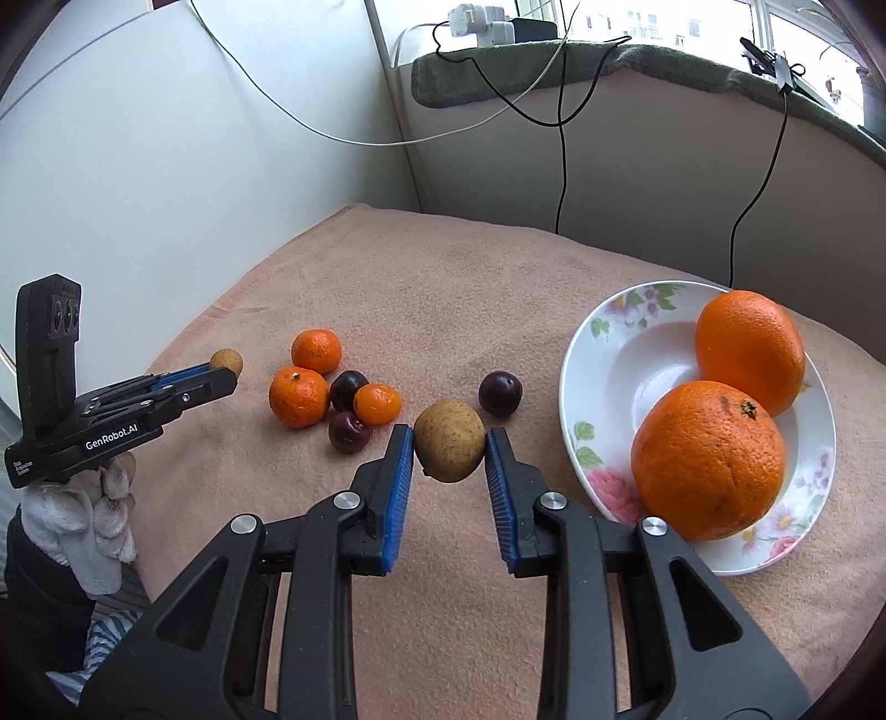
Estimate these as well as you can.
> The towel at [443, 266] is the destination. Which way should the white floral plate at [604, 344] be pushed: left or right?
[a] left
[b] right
a
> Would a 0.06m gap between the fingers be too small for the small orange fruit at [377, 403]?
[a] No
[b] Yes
a
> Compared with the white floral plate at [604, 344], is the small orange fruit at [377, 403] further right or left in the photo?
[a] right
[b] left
b
